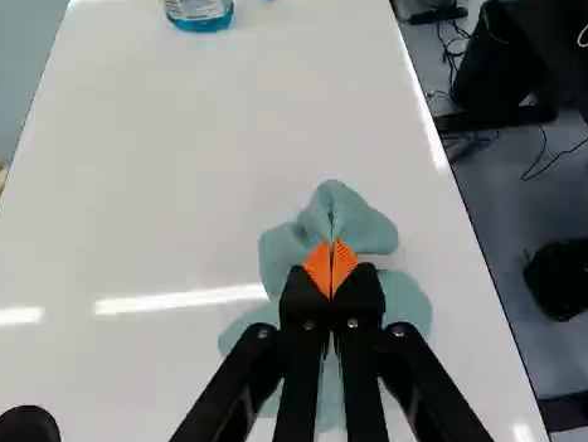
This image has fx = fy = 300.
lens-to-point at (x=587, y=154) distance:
45.8 inches
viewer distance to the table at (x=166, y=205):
15.6 inches
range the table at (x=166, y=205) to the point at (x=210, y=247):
3.3 inches
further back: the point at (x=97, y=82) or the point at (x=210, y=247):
The point at (x=97, y=82)
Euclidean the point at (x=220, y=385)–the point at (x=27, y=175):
18.9 inches
